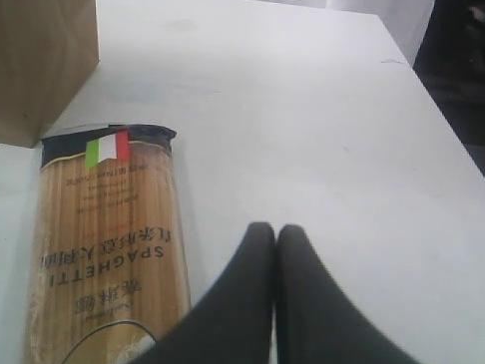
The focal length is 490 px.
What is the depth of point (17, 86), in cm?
36.0
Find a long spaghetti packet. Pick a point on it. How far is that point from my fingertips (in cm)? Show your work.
Where the fingertips would meet: at (273, 260), depth ≈ 12.0 cm
Long spaghetti packet: at (103, 241), depth ≈ 29.2 cm
Ahead = object depth - fingertip depth = 29.2 - 12.0 = 17.2 cm
Right of the fingertips ≈ -10.1 cm
Down from the fingertips ≈ 3.4 cm
Total distance = sqrt(ahead^2 + right^2 + down^2) = sqrt(17.2^2 + (-10.1)^2 + 3.4^2) = 20.2 cm
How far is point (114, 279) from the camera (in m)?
0.268
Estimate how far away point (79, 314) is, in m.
0.252
